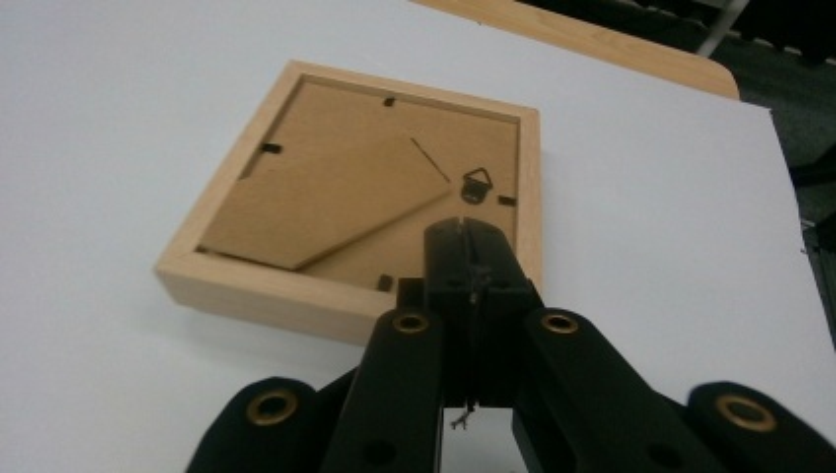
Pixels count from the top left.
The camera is 150 millimeters above the work surface.
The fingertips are 58 millimeters off the work surface.
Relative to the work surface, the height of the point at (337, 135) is 25 millimeters.
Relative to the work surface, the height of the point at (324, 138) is 25 millimeters.
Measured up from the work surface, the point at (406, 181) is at 30 millimeters.
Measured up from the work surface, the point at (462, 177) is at 26 millimeters.
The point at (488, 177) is 27 millimeters above the work surface.
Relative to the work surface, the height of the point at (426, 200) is 29 millimeters.
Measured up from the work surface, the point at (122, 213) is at 0 millimeters.
